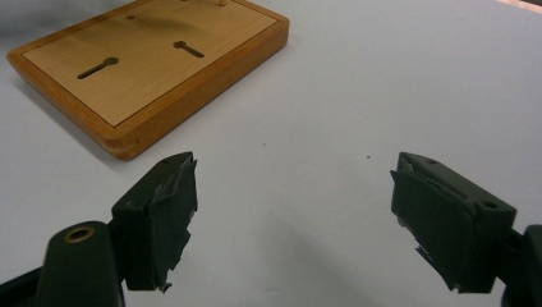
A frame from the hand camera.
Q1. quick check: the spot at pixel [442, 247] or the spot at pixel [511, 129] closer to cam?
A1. The spot at pixel [442, 247]

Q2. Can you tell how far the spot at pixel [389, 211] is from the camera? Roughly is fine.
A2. About 15 cm

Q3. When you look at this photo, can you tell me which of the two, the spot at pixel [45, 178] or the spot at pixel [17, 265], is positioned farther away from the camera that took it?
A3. The spot at pixel [45, 178]

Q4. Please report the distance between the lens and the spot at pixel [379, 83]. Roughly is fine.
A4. About 22 cm

